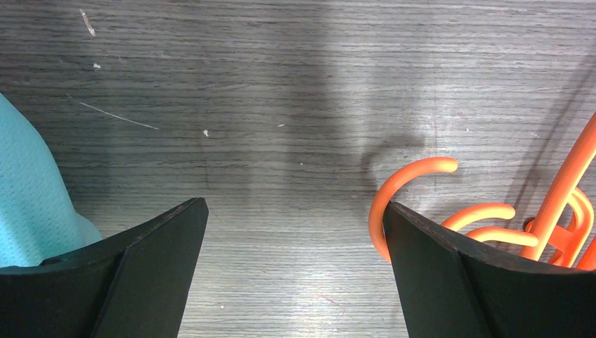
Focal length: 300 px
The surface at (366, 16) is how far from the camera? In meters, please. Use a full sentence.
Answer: In camera coordinates, the surface at (366, 16) has a depth of 0.133 meters.
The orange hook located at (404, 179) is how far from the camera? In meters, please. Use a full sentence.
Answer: In camera coordinates, the orange hook located at (404, 179) has a depth of 0.140 meters.
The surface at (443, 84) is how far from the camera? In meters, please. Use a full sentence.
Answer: In camera coordinates, the surface at (443, 84) has a depth of 0.144 meters.
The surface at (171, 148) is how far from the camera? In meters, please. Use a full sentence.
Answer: In camera coordinates, the surface at (171, 148) has a depth of 0.151 meters.
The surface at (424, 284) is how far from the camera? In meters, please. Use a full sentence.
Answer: In camera coordinates, the surface at (424, 284) has a depth of 0.099 meters.
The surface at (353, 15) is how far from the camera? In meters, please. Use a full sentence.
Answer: In camera coordinates, the surface at (353, 15) has a depth of 0.132 meters.
